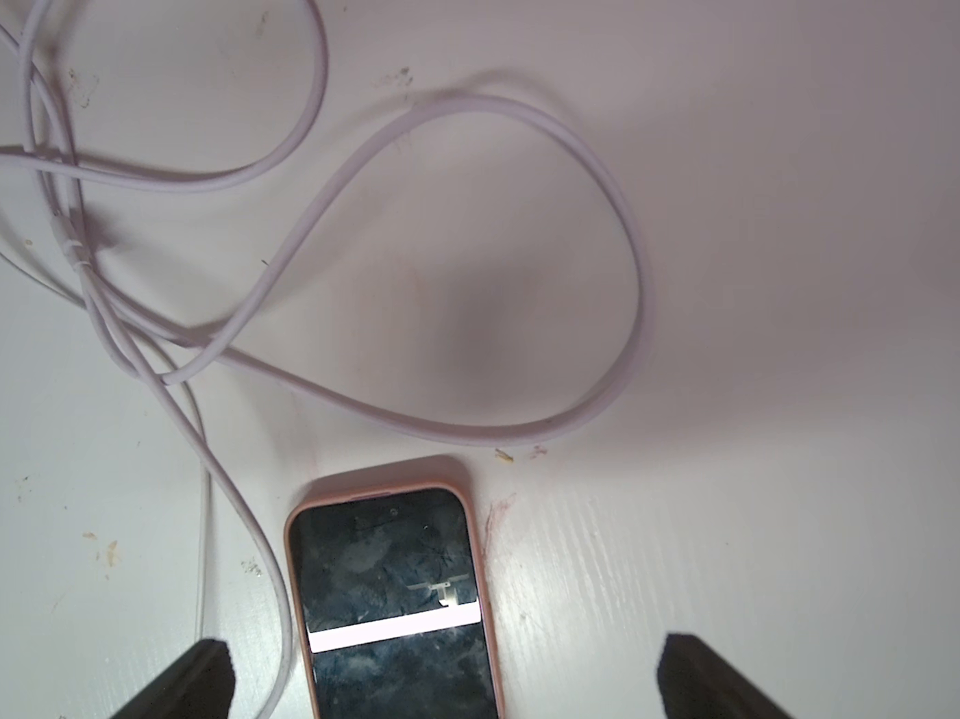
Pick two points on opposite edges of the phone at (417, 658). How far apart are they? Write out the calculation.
Real size ≈ 7.4 cm
Opposite edges: (309, 674), (494, 647)
Size in the image = sqrt((494 - 309)^2 + (674 - 647)^2) = 187 px
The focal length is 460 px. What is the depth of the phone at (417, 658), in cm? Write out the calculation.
Distance = focal length * real size / size in the image = 460 * 7.4 / 187 = 18.2 cm
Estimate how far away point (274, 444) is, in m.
0.188
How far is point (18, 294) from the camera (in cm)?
19.1
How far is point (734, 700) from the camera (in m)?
0.074
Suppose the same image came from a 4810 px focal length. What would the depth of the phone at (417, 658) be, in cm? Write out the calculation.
Distance = focal length * real size / size in the image = 4810 * 7.4 / 187 = 190.3 cm
